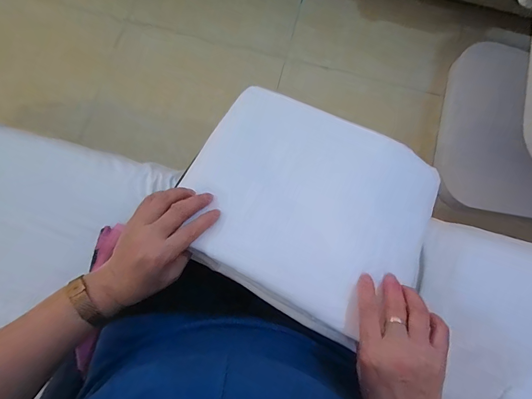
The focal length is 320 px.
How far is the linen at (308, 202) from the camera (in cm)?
40.6
